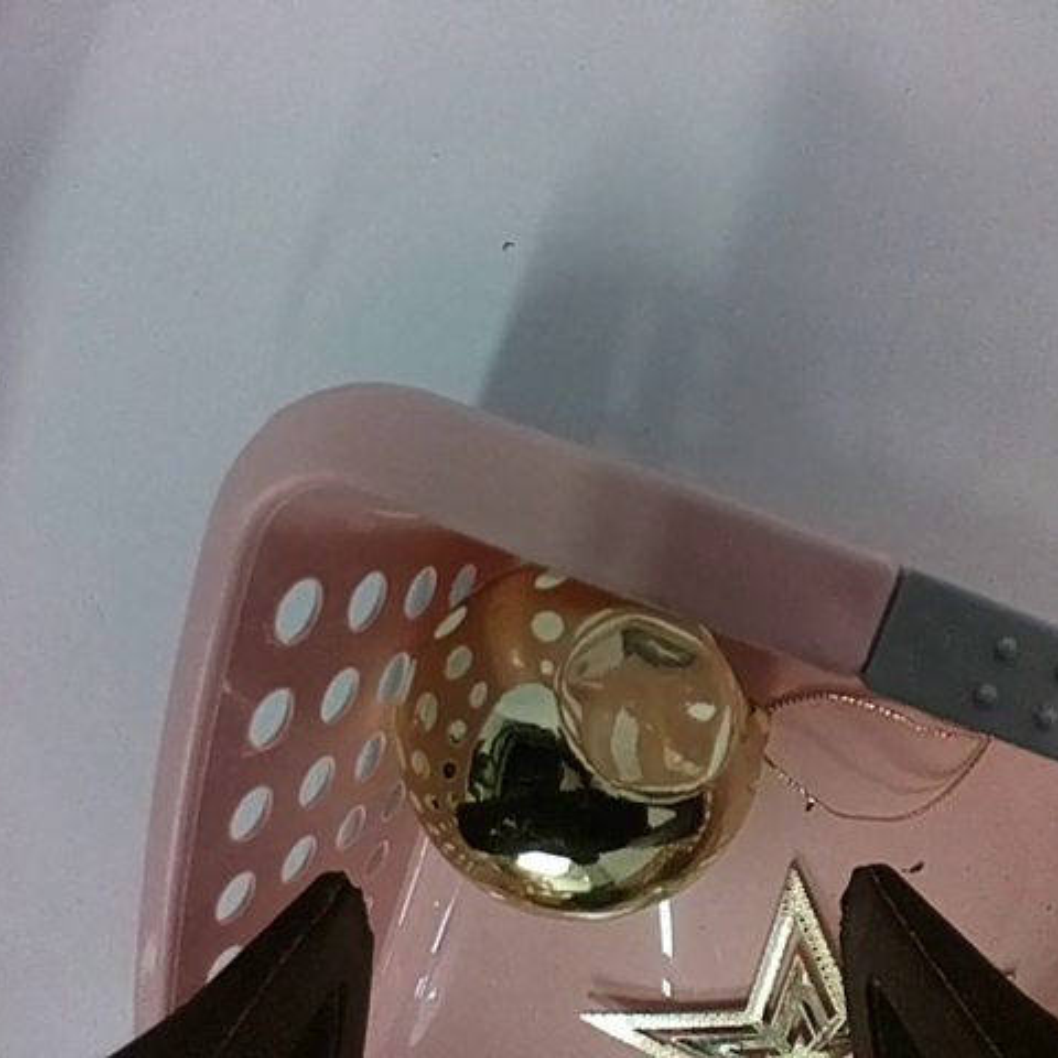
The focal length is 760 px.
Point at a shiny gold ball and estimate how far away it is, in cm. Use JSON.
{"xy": [578, 732], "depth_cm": 9.7}
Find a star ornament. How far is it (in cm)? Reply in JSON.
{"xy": [794, 1012], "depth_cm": 13.9}
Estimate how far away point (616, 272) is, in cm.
14.4
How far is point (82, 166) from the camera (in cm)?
17.3
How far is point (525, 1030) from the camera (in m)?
0.151
